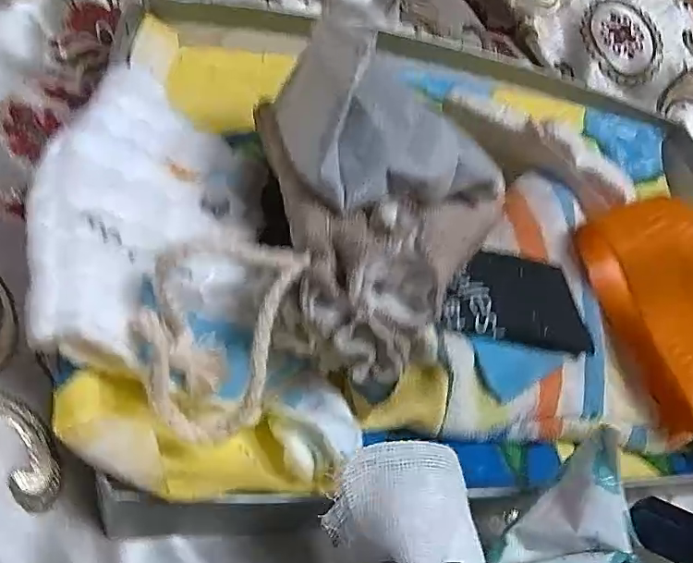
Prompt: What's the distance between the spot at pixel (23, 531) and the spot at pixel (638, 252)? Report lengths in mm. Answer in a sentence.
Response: As the crow flies, the spot at pixel (23, 531) to the spot at pixel (638, 252) is 240 mm.

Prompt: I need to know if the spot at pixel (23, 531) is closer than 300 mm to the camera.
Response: Yep.

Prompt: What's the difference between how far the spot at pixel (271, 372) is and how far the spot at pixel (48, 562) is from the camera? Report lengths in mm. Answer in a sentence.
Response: Compared with the spot at pixel (48, 562), the spot at pixel (271, 372) is farther from the lens by 31 mm.

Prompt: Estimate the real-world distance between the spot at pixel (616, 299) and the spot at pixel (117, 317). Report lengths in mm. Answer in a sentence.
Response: The Euclidean distance from the spot at pixel (616, 299) to the spot at pixel (117, 317) measures 194 mm.

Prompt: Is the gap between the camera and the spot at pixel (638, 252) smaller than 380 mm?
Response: Yep.

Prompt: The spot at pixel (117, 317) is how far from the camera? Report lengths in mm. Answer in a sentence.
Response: The estimated depth of the spot at pixel (117, 317) from the camera is 168 mm.

